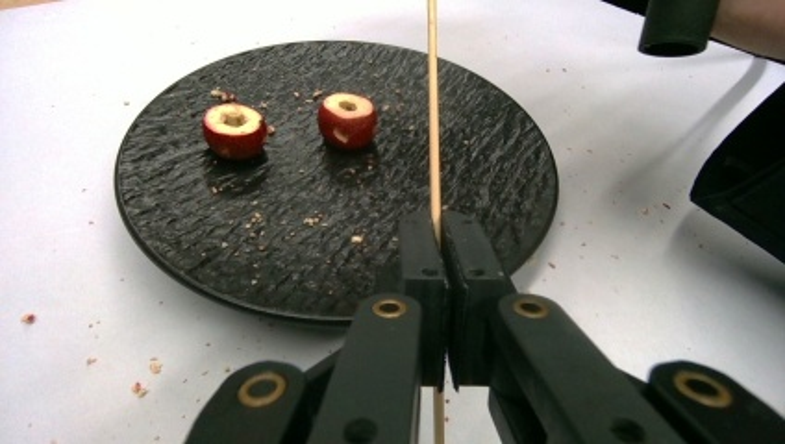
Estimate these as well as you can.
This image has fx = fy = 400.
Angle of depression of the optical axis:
48 deg
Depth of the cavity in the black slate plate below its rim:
1.4 cm
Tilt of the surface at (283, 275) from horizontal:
19 deg
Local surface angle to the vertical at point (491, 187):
76 deg
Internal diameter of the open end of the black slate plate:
19.2 cm
